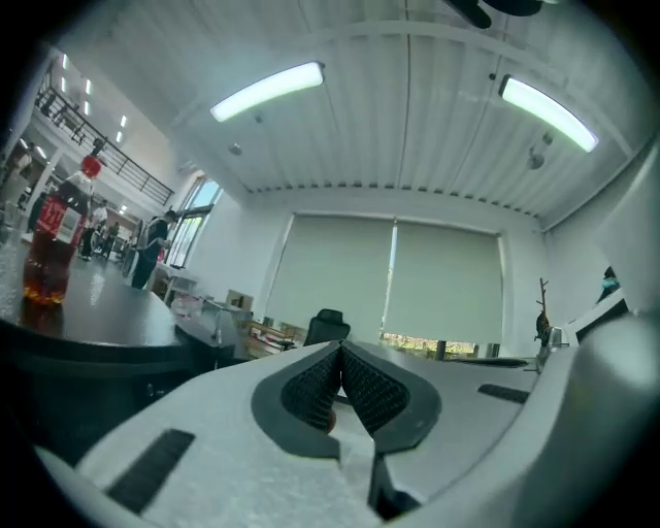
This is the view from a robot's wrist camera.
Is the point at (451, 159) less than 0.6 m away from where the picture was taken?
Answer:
No
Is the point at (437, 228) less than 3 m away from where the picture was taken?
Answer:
Yes
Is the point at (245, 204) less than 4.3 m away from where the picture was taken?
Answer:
Yes
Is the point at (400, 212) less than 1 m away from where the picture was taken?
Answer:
No
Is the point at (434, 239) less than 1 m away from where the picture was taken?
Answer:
No
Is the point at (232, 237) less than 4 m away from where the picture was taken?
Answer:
Yes
